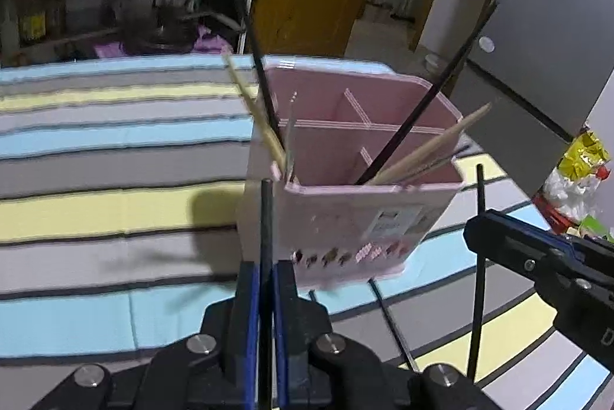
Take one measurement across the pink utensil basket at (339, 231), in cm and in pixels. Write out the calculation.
Physical size ≈ 16.4 cm
Opposite edges: (343, 281), (360, 73)
Size in the image = √((360 − 343)² + (281 − 73)²) = 209 px
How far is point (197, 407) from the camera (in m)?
0.07
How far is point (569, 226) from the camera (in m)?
1.01
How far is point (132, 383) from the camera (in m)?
0.07
